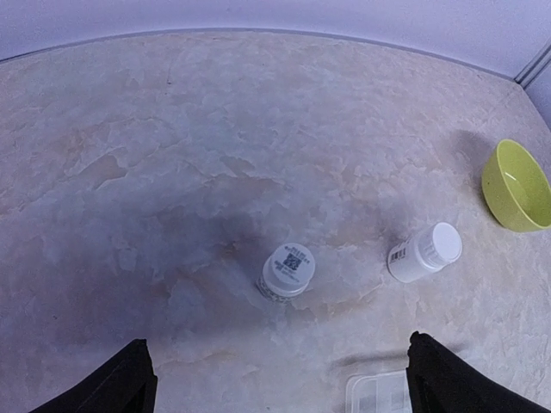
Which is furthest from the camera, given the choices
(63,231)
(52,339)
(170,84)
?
(170,84)

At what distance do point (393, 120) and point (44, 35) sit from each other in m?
0.453

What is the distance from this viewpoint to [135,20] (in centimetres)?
30.7

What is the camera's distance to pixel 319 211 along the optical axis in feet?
0.794

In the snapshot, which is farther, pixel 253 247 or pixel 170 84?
pixel 170 84

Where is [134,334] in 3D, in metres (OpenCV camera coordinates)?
(-0.093, 0.084, 0.174)

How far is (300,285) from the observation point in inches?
6.40

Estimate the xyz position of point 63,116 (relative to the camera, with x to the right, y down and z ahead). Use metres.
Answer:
(-0.203, -0.086, 0.232)

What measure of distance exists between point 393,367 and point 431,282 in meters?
0.082

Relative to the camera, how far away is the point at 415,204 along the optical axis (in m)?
0.267

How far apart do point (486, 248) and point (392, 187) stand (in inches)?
5.08

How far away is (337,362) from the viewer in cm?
19.2

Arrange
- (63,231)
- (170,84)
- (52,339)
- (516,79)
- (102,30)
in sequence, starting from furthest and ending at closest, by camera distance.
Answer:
(516,79)
(102,30)
(170,84)
(63,231)
(52,339)

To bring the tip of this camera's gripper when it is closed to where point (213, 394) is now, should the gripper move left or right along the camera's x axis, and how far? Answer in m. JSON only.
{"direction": "left", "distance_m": 0.041}

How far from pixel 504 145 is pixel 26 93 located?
0.536 meters

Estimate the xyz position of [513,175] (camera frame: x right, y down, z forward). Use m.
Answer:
(0.300, -0.039, 0.302)

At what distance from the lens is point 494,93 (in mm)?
427

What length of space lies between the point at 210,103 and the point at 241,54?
0.287ft

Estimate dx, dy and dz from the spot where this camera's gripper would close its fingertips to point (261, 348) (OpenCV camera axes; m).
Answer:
(-0.011, 0.043, 0.093)

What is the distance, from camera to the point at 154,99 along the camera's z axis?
260mm

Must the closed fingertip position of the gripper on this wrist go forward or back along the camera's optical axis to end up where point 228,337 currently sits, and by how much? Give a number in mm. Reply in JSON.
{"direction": "forward", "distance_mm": 92}

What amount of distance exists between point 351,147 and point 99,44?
310 mm

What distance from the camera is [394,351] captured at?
20.3cm

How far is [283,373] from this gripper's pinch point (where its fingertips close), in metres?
0.107

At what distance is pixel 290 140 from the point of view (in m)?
0.268

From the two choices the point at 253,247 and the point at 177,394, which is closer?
the point at 177,394

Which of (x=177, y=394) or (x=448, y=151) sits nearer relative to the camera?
(x=177, y=394)
